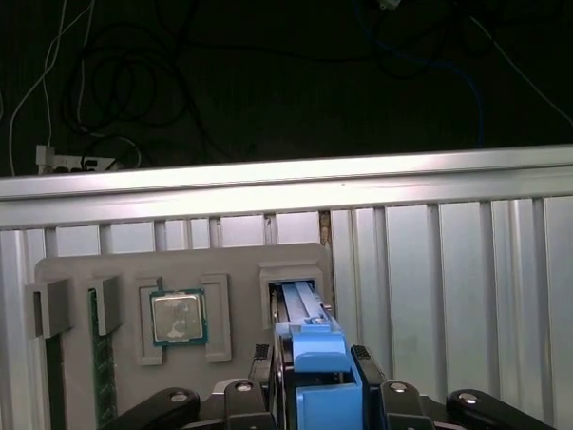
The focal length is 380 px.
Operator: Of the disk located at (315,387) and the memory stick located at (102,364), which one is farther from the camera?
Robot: the memory stick
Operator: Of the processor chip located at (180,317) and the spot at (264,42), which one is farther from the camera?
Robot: the spot at (264,42)
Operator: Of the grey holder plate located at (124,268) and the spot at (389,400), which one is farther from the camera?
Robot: the grey holder plate located at (124,268)
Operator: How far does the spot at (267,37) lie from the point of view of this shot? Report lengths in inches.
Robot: around 43.8 in
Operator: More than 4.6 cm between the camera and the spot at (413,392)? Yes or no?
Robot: yes
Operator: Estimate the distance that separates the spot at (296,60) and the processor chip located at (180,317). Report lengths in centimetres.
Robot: around 101.9 cm
